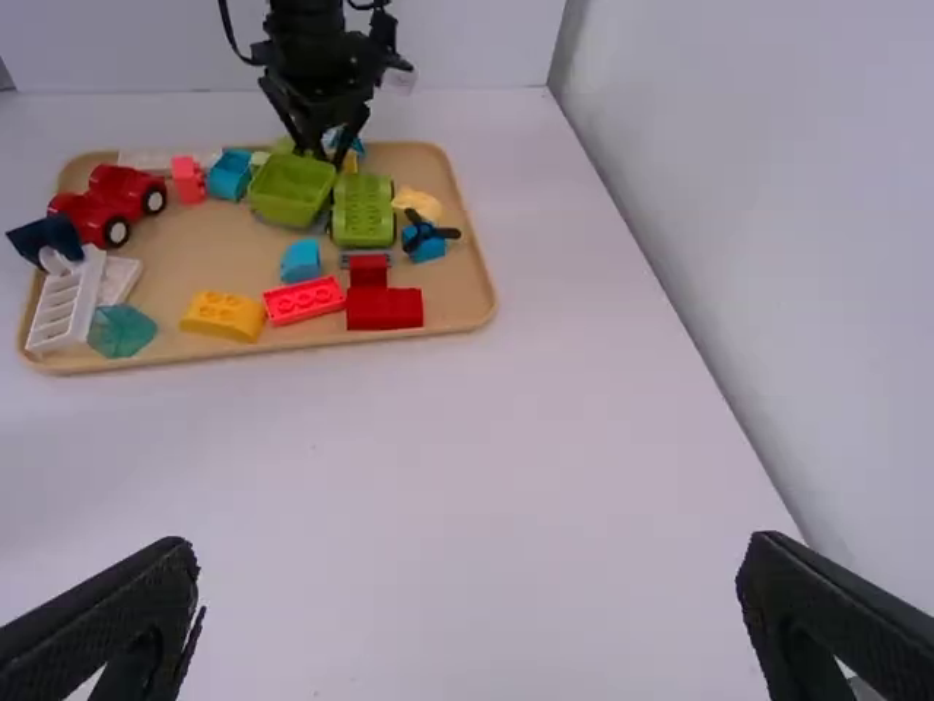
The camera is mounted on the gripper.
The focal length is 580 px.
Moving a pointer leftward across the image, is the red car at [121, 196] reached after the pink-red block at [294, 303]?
yes
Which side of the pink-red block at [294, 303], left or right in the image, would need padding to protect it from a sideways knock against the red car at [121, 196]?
left
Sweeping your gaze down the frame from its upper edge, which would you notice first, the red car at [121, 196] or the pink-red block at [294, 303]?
the red car
